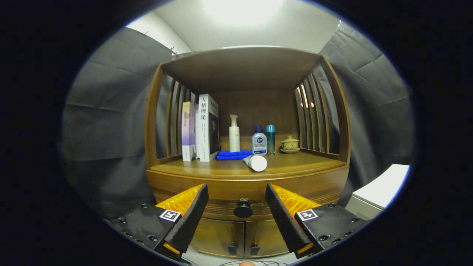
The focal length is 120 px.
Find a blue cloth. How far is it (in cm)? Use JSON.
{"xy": [244, 152], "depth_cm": 43.1}
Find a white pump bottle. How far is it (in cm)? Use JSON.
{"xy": [234, 129], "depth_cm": 48.3}
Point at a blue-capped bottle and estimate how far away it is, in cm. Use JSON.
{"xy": [258, 139], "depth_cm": 47.2}
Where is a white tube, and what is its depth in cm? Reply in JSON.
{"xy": [255, 161], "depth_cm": 25.9}
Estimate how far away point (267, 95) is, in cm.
58.6
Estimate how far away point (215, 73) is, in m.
0.40
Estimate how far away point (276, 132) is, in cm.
57.8
